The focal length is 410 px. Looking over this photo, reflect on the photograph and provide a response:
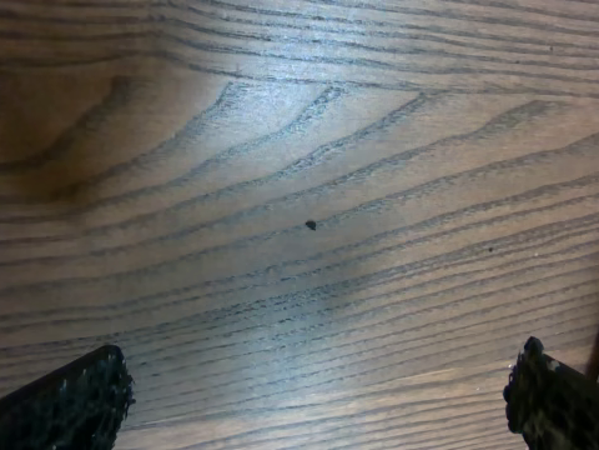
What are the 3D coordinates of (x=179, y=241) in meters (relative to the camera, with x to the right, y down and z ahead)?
(-0.039, 0.005, 0.133)

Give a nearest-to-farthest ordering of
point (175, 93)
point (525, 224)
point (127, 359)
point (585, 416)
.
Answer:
point (585, 416)
point (175, 93)
point (127, 359)
point (525, 224)

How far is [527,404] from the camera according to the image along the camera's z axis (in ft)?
0.298

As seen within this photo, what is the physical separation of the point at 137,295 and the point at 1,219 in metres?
0.043

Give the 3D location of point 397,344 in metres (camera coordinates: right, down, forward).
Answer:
(0.041, 0.050, 0.168)

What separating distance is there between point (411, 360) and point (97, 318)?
4.86 inches

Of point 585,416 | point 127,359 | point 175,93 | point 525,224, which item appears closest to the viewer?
point 585,416

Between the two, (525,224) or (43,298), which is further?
(525,224)

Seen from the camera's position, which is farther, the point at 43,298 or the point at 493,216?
the point at 493,216

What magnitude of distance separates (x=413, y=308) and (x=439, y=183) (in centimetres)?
5.2

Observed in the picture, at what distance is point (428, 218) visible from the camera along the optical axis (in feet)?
0.502

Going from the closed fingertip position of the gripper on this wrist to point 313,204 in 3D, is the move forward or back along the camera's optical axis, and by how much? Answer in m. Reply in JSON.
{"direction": "forward", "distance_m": 0.045}

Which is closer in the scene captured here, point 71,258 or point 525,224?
point 71,258

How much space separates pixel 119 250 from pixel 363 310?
0.090m

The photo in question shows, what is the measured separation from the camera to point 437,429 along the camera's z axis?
191 mm

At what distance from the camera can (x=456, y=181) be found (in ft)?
0.495

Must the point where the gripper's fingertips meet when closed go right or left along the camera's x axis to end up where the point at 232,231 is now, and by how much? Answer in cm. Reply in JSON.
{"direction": "left", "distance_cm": 2.8}

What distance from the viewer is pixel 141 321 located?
0.139m

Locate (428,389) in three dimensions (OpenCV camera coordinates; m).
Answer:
(0.059, 0.075, 0.181)

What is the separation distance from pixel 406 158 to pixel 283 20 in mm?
61

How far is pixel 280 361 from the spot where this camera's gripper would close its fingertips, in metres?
0.066

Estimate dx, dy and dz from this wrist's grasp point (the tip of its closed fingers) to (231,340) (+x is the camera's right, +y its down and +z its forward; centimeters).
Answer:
(-3.0, 0.8, 5.4)

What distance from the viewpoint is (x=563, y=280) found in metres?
0.181

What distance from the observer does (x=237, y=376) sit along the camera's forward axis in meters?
0.155

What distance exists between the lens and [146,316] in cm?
13.9

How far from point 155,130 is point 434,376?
153 mm

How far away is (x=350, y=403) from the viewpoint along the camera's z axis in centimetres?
17.2
